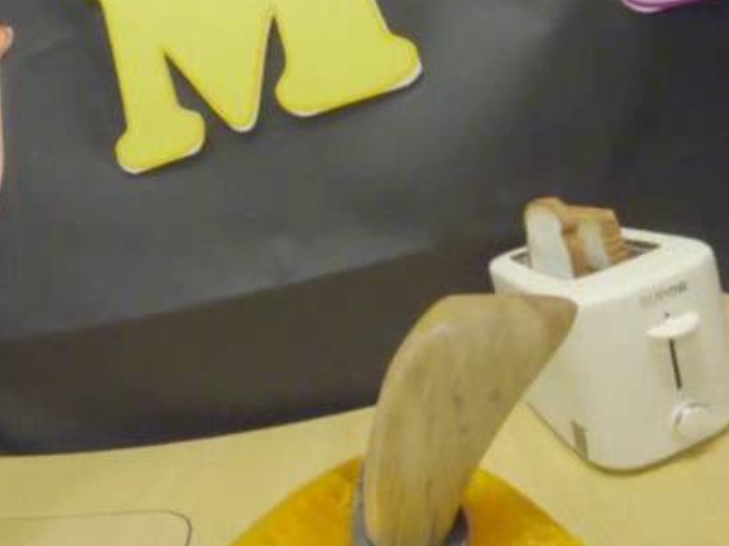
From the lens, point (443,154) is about 56cm away.
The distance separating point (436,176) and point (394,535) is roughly 50cm.
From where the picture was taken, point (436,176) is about 57cm away.
